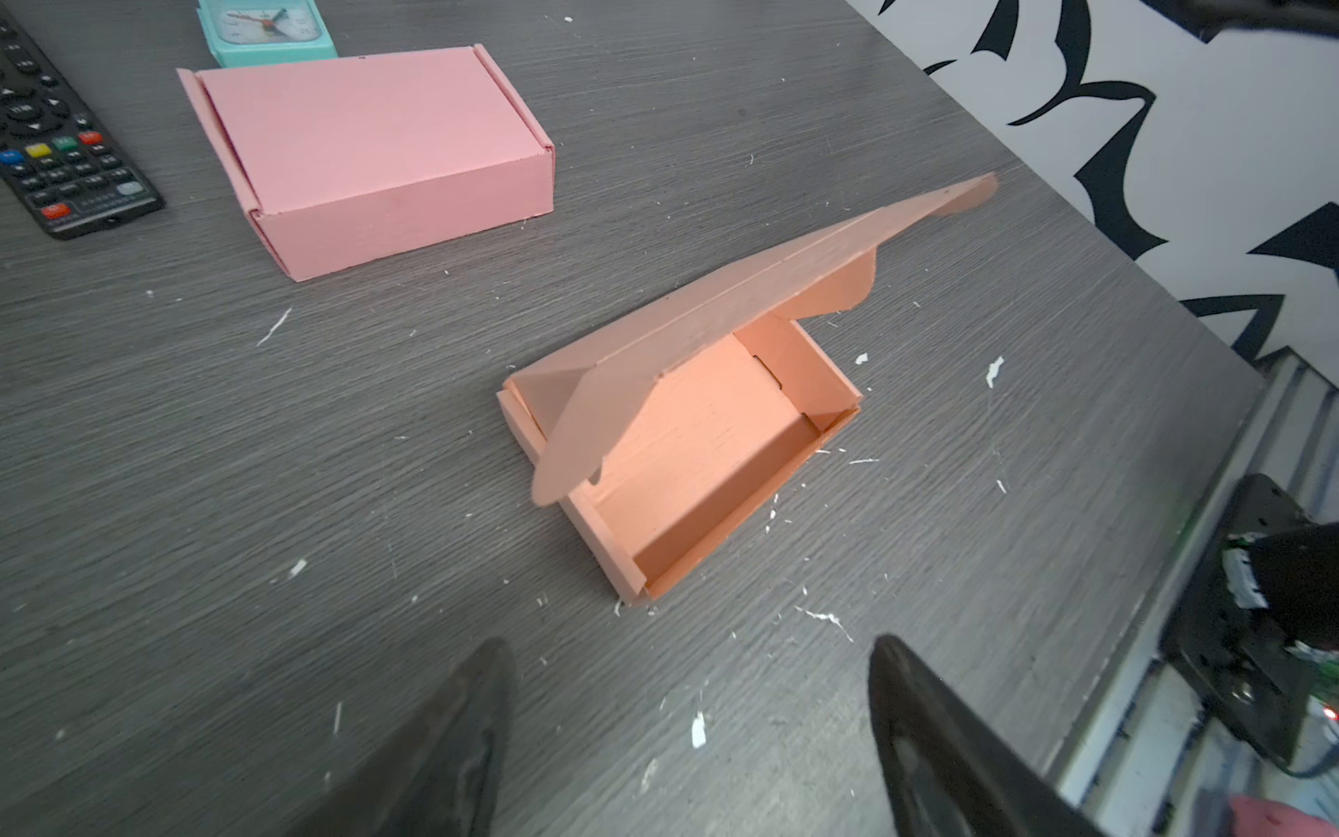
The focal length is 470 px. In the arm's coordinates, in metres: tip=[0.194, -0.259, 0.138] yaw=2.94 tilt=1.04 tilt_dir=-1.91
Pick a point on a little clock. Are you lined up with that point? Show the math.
Little clock: pixel (253, 33)
Where the gripper would land if it went straight down: (611, 692)
Gap right in the image ≈ -0.244 m
Gap up in the image ≈ 0.316 m
Image right, in the arm's axes = (cos(yaw), sin(yaw)) = (cos(2.94), sin(2.94)) = (-0.980, 0.200)
Image up, in the arm's axes = (-sin(yaw), cos(yaw)) = (-0.200, -0.980)
Move = gap right × image right + gap up × image up = -0.244 × (-0.980, 0.200) + 0.316 × (-0.200, -0.980) = (0.176, -0.358) m
Goal = tip + move = (0.194, -0.259) + (0.176, -0.358) = (0.370, -0.617) m
Distance to move = √(0.176² + (-0.358)²) = 0.399 m
Lined up (within 0.02 m)? 0.399 ≥ 0.02, so no
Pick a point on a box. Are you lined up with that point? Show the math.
Box: pixel (379, 155)
Where the gripper would land if it went straight down: (611, 692)
Gap right in the image ≈ -0.145 m
Gap up in the image ≈ 0.226 m
Image right, in the arm's axes = (cos(yaw), sin(yaw)) = (cos(2.94), sin(2.94)) = (-0.980, 0.200)
Image up, in the arm's axes = (-sin(yaw), cos(yaw)) = (-0.200, -0.980)
Move = gap right × image right + gap up × image up = -0.145 × (-0.980, 0.200) + 0.226 × (-0.200, -0.980) = (0.097, -0.250) m
Goal = tip + move = (0.194, -0.259) + (0.097, -0.250) = (0.291, -0.509) m
Distance to move = √(0.097² + (-0.250)²) = 0.268 m
Lined up (within 0.02 m)? 0.268 ≥ 0.02, so no
